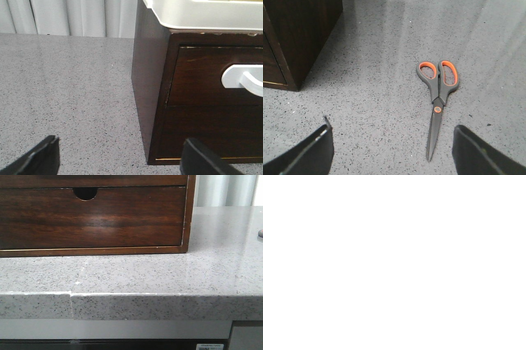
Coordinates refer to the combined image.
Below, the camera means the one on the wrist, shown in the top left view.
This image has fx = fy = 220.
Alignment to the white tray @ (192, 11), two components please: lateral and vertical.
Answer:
Move 2.7 in to the right and 2.7 in up.
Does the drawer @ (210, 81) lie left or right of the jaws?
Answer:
The answer is right.
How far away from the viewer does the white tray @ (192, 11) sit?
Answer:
Its depth is about 8.3 in.
